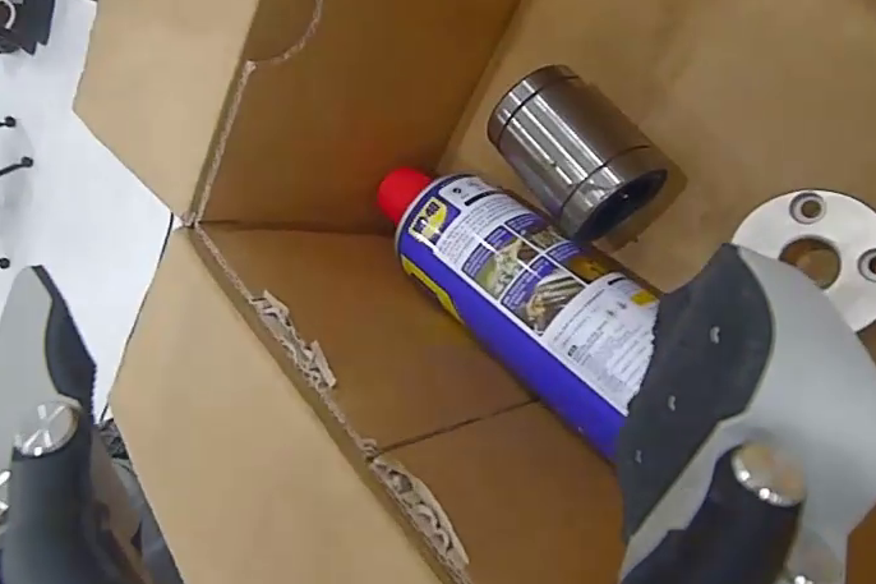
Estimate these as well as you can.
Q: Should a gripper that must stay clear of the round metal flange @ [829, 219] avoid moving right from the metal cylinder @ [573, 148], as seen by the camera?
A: Yes
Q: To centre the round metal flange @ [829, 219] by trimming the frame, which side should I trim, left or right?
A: Left
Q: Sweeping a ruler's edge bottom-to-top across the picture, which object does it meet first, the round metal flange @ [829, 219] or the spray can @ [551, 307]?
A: The spray can
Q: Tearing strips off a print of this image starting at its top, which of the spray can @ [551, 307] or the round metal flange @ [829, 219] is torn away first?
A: The round metal flange
